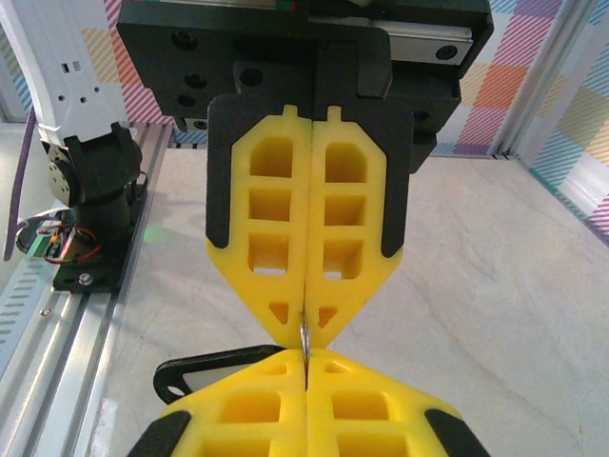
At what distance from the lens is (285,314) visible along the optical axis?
9.5 cm

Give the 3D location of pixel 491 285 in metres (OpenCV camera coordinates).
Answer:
(0.254, 0.073, 0.493)

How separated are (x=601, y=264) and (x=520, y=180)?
22.3 centimetres

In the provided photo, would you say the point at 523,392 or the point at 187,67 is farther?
the point at 523,392

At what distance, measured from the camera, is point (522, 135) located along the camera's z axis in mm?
814

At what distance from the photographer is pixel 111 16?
23.11 inches

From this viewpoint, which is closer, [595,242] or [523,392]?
[523,392]

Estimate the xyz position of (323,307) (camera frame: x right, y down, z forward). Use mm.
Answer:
(6, 20, 96)

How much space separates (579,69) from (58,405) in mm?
928

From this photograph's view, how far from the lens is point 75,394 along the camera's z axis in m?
0.328

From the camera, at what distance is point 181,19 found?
94 millimetres

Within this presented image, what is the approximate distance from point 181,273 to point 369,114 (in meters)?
0.398

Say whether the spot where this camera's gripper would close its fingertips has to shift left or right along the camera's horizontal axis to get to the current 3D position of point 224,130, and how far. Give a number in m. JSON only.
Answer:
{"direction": "left", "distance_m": 0.020}

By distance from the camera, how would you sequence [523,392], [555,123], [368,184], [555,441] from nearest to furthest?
[368,184] < [555,441] < [523,392] < [555,123]

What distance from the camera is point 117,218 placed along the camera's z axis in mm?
444

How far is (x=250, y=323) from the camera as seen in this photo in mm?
407

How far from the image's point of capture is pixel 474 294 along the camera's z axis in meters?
0.478

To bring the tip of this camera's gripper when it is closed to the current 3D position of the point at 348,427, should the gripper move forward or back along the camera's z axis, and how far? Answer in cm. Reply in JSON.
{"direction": "back", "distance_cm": 3.5}

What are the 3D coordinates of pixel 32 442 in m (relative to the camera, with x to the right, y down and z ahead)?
(-0.214, 0.170, 0.297)

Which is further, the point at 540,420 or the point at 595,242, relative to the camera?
the point at 595,242

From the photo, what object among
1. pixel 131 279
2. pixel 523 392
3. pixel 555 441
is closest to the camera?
pixel 555 441

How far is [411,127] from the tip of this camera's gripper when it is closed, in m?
0.067

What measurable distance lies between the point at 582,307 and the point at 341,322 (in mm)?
533

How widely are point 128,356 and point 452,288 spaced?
38.6 centimetres

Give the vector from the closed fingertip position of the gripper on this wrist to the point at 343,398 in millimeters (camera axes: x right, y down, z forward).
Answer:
(7, -3, -22)

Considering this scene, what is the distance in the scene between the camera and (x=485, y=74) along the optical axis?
744 millimetres

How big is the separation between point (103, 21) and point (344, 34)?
2.145 feet
